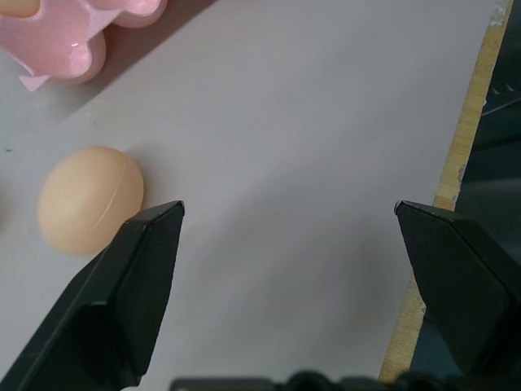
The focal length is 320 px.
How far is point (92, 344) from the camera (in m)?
0.06
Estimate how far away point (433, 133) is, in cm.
14.9
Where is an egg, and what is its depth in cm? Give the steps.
Position in the image: (91, 193)
Opposite edges: (48, 242), (126, 155)
Apparent size = sqrt((126 - 48)**2 + (242 - 155)**2) = 117 px
Physical size ~ 4.7 cm
Depth = focal length * physical size / apparent size = 320 * 4.7 / 117 = 12.9 cm
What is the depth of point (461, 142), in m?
0.15
